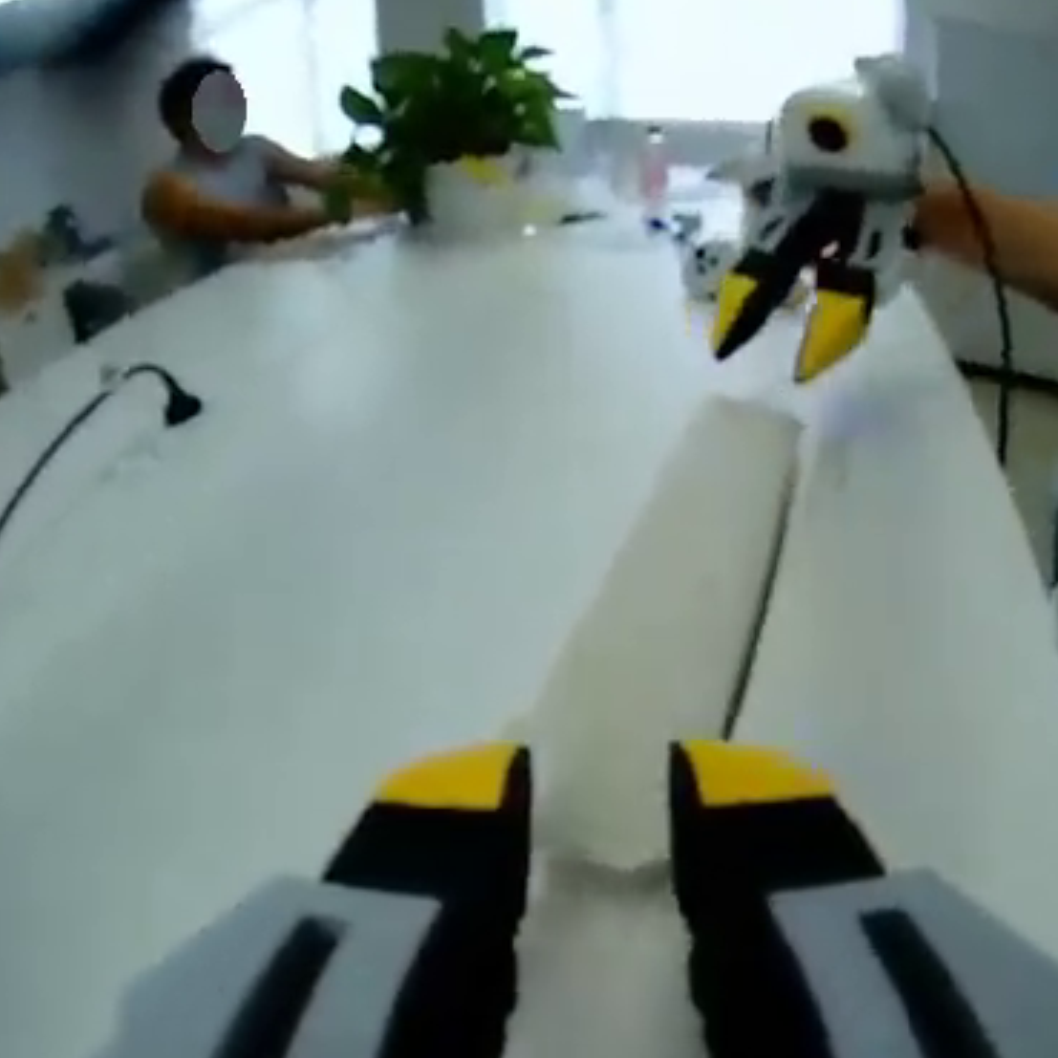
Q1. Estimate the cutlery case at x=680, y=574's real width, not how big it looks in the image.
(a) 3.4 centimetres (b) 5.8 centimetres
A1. b

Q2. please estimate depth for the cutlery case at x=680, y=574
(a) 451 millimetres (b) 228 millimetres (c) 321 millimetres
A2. b

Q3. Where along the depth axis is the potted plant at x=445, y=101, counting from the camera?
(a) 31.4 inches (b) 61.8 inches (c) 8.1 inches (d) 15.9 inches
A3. a

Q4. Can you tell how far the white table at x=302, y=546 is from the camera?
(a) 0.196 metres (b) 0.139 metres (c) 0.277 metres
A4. c

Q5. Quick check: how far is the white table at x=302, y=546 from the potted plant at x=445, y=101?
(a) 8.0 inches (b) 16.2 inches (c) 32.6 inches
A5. c

